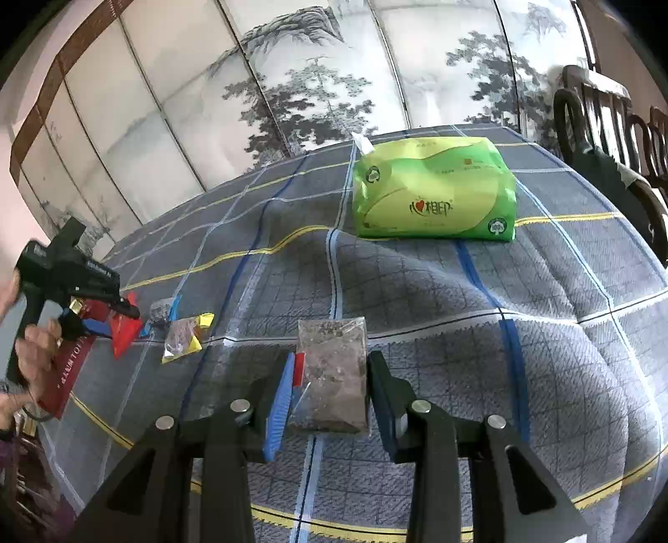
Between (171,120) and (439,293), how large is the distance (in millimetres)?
1271

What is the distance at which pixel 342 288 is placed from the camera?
0.579 ft

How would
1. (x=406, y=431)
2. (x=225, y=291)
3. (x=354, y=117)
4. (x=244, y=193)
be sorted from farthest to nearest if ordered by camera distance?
(x=354, y=117), (x=244, y=193), (x=225, y=291), (x=406, y=431)

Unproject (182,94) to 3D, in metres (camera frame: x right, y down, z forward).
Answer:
(-0.615, -0.816, 0.709)

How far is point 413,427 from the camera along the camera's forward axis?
0.07m

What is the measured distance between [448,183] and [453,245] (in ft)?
0.16

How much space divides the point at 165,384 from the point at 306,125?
0.96 metres

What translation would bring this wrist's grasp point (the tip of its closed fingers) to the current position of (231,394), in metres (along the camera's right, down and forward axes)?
(-0.063, 0.031, 0.017)

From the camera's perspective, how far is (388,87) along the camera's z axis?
2.347ft

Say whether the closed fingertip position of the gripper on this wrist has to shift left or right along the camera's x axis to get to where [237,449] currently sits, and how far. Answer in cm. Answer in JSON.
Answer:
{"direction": "left", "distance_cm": 2.6}

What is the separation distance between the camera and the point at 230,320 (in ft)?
0.64

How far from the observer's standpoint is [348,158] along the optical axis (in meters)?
0.39

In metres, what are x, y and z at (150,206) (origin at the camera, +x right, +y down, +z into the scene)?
(-0.988, -0.452, 1.110)

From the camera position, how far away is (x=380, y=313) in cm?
15.1

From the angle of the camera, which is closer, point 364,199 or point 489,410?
point 489,410

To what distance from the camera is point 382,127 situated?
2.751 feet

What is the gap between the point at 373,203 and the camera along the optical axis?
0.599 feet

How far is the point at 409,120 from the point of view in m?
0.81

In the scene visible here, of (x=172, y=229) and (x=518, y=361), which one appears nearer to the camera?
(x=518, y=361)

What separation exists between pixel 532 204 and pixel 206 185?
126.7 centimetres

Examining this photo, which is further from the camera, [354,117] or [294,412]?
[354,117]

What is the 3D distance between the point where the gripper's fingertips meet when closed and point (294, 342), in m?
0.04

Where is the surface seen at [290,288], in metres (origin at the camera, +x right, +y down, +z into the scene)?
(-0.031, 0.000, 0.202)

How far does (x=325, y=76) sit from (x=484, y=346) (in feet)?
3.23

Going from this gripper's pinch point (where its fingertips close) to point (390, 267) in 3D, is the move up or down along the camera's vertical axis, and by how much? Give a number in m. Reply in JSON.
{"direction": "up", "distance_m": 0.049}

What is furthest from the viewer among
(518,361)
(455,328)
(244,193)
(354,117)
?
(354,117)

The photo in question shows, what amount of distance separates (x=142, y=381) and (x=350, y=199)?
28.9 centimetres
